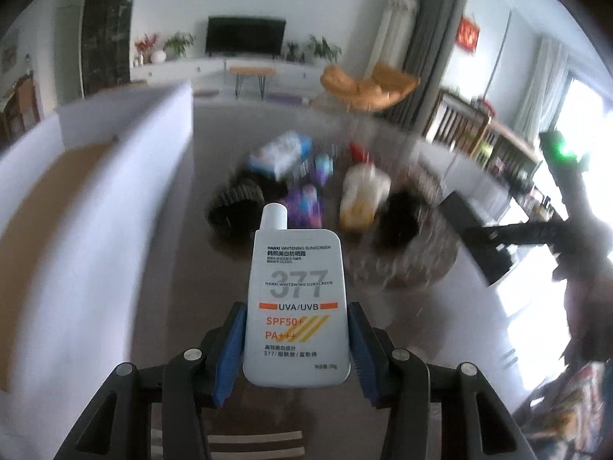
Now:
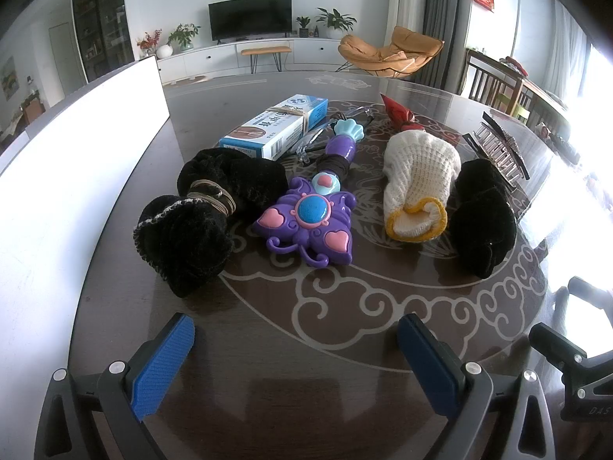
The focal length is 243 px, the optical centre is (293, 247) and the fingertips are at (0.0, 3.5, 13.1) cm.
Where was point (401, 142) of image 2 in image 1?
[353, 173]
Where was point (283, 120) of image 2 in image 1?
[284, 149]
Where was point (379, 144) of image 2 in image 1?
[342, 174]
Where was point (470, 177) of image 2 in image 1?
[395, 196]
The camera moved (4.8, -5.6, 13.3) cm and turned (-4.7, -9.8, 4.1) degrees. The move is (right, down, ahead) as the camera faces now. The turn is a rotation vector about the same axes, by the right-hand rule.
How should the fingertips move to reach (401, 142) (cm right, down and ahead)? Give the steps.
Match in image 1: (353, 173)
Lens distortion: too large to triangulate
Depth by eye ≈ 15.2 cm
Right of the camera ≈ 7.9 cm
Down from the camera ≈ -7.7 cm
Offset = (right, down, depth) - fingertips = (7.9, -7.7, 15.2) - (0.0, 3.5, 13.1) = (7.9, -11.2, 2.1) cm
Between the fingers? no
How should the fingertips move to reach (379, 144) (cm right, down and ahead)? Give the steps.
Match in image 1: (342, 174)
Lens distortion: too large to triangulate
Depth by eye ≈ 21.9 cm
Right of the camera ≈ 8.8 cm
Down from the camera ≈ -10.5 cm
Offset = (right, down, depth) - fingertips = (8.8, -10.5, 21.9) - (0.0, 3.5, 13.1) = (8.8, -14.0, 8.8) cm
Between the fingers? no
